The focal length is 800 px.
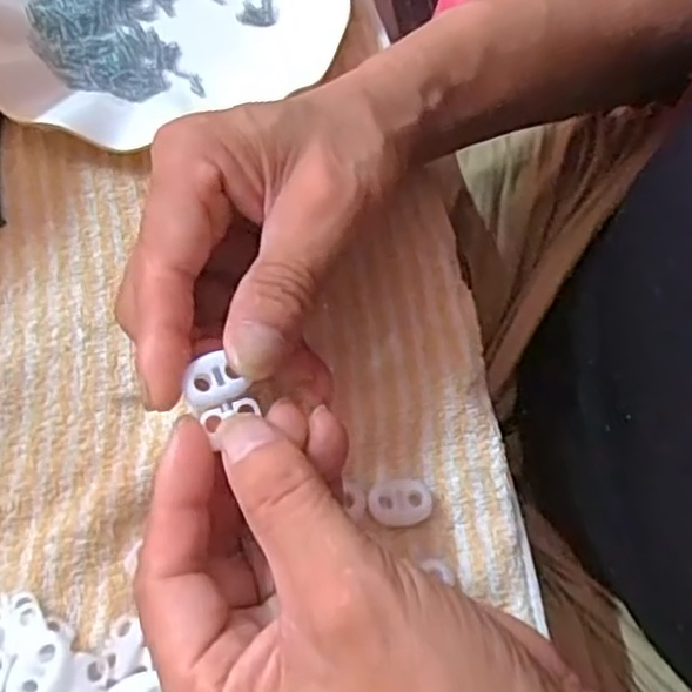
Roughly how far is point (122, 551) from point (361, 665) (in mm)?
114

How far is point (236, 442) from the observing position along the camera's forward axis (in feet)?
0.75

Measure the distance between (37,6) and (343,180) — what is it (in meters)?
0.21

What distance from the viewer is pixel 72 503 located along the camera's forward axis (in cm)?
27.9

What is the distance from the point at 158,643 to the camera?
21.4cm

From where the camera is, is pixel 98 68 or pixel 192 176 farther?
pixel 98 68

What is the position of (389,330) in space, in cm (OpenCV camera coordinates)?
(1.6, -0.8, 32.5)

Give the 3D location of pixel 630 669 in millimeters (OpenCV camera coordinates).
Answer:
(112, 126, 351)

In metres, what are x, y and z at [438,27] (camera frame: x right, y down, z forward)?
(0.036, -0.127, 0.306)

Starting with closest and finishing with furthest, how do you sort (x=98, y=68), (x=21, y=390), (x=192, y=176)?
1. (x=192, y=176)
2. (x=21, y=390)
3. (x=98, y=68)

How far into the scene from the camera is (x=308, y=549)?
205mm

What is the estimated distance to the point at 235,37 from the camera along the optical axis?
1.207 ft

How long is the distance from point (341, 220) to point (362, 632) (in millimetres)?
116

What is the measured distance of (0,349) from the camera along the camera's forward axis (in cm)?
29.7

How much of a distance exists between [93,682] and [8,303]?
0.14 m

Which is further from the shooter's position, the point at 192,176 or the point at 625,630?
the point at 625,630

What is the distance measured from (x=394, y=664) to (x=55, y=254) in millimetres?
208

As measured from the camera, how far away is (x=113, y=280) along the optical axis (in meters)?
0.31

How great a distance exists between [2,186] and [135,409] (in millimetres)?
116

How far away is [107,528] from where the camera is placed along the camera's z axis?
0.27 metres

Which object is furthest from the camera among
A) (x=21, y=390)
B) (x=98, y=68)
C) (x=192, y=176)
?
(x=98, y=68)

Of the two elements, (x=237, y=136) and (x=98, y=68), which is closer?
(x=237, y=136)

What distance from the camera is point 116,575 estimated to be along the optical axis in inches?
10.78
